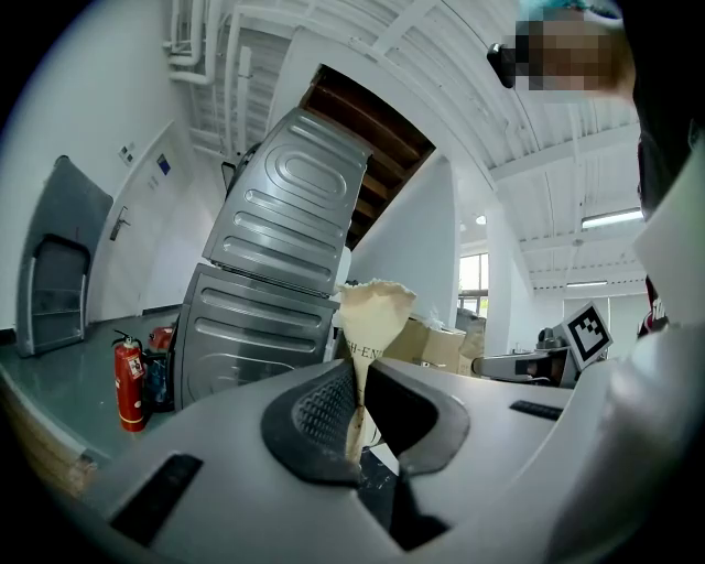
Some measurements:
**the camera and the tan sachet at (x=372, y=314) more than 20 cm apart? Answer yes or no.**
no

**Could you estimate how far the surface at (x=237, y=210) is from the camera?**
around 46.7 cm

**If I'm looking through this camera, how far away is the surface at (x=468, y=239)?**
around 308.1 cm

**does the surface at (x=208, y=328) exceed 70 cm in distance from the camera
Answer yes or no.**
no

